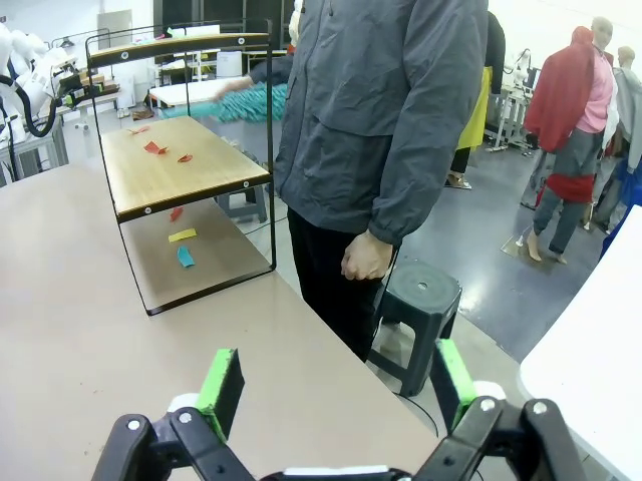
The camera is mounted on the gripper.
Q1. distance camera pixel x=109, y=134
Options: 62.5 cm | 125.0 cm
A1. 62.5 cm

Q2. Is pixel x=609, y=375 in front of pixel x=593, y=26, as seen from the camera?
Options: Yes | No
A2. Yes

Q3. What distance is pixel x=387, y=234 from the camera at?
Options: 62.7 cm | 36.0 cm
A3. 62.7 cm

Q4. Say the depth of pixel x=164, y=384.
Options: 37.3 cm | 13.7 cm | 61.7 cm | 22.6 cm
A4. 37.3 cm

Q5. which of pixel x=599, y=271 and pixel x=519, y=220 does the camera see from farther away
Options: pixel x=599, y=271 | pixel x=519, y=220
A5. pixel x=519, y=220

Q6. Pixel x=387, y=234 from pixel x=593, y=26, distance?
Options: 986.0 cm | 456.9 cm | 211.8 cm | 2127.5 cm
A6. 211.8 cm

Q7. Find the distance between pixel x=519, y=220 and pixel x=609, y=375.
Options: 54.7 cm | 153.9 cm | 258.3 cm | 91.7 cm
A7. 258.3 cm

